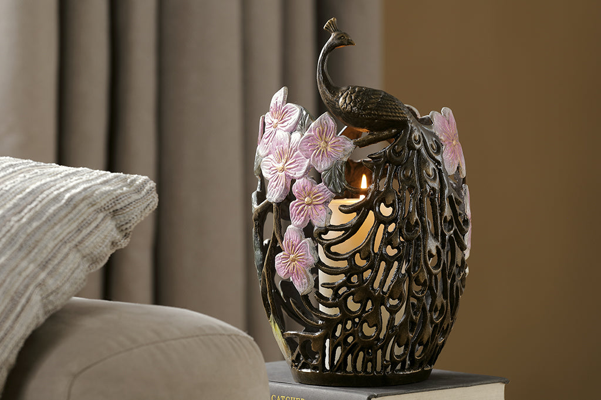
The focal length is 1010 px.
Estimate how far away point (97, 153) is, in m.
1.274
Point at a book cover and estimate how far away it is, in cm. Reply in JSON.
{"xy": [401, 392], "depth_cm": 86.9}
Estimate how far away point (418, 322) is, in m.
0.916
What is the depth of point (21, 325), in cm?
71.9
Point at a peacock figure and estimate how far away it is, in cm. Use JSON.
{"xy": [394, 250], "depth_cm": 93.1}
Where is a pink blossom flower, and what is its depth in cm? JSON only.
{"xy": [469, 219], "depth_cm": 95.9}
